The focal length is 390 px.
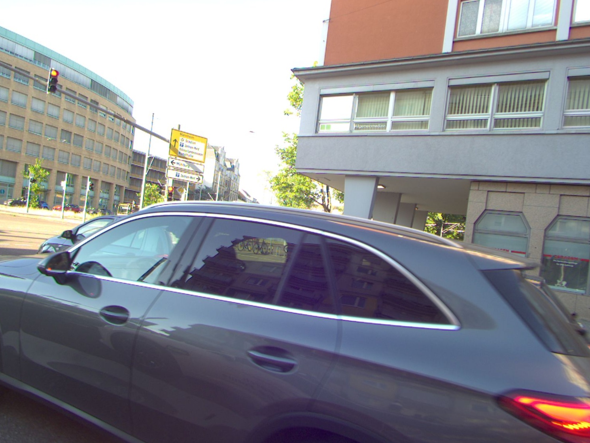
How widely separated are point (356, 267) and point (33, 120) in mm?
76134

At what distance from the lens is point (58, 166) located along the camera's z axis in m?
66.8

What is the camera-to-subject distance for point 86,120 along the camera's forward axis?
235 feet

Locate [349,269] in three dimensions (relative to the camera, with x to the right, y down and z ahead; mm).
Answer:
(234, 202, 1687)

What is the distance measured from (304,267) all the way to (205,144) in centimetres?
2031

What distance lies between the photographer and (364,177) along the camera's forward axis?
51.1 ft

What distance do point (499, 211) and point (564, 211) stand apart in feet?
5.77

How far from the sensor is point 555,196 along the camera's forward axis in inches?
501

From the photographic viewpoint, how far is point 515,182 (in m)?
13.3

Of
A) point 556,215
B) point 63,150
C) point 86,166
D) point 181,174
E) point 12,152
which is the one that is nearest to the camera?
point 556,215

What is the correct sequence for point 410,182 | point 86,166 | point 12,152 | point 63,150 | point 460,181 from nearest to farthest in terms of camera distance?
point 460,181 < point 410,182 < point 12,152 < point 63,150 < point 86,166

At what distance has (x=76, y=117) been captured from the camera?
6989cm

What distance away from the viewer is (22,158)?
61.2m

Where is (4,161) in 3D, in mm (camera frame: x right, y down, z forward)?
(-45774, -9008, 59527)

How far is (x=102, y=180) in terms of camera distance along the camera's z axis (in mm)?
77831

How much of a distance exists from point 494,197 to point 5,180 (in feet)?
231

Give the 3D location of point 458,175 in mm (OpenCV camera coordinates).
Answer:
(5582, -1499, 13760)

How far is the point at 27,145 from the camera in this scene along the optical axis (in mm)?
61972

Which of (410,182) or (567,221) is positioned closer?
(567,221)

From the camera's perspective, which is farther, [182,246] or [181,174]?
[181,174]

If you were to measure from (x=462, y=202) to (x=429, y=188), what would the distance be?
4.25 metres

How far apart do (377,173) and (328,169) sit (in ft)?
6.59

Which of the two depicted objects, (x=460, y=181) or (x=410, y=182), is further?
(x=410, y=182)
